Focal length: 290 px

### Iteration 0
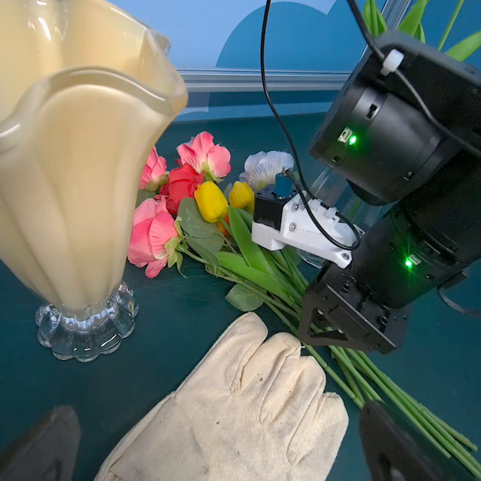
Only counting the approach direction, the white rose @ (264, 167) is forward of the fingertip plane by 34.7 cm.
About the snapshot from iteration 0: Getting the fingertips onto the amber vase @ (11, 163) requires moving 7.2 cm left, 6.4 cm up and 3.9 cm forward.

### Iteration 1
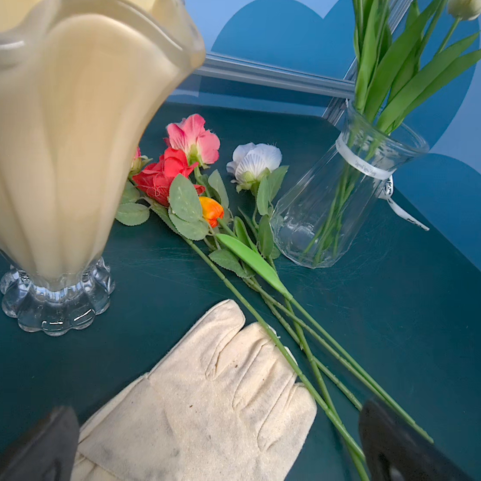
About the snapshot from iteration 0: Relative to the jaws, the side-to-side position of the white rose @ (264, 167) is 6.3 cm right.
